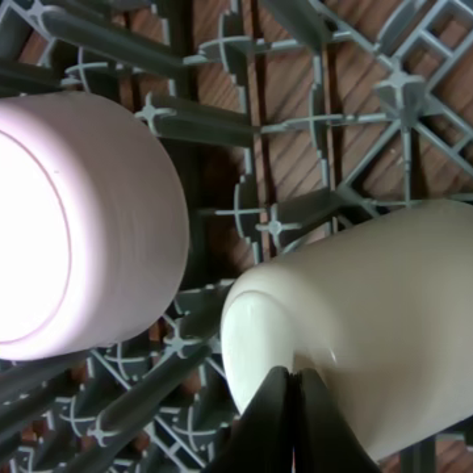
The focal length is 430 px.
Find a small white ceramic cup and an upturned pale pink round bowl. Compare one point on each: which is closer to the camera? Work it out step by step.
Small white ceramic cup: pixel (401, 327), depth ≈ 10.7 cm
Upturned pale pink round bowl: pixel (33, 225), depth ≈ 14.4 cm
Comparison: 10.7 < 14.4
Closer to the camera: small white ceramic cup
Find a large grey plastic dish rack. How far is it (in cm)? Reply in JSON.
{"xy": [401, 91], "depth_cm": 10.9}
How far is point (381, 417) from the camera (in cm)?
10.1
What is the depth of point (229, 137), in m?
0.181
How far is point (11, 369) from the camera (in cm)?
20.4
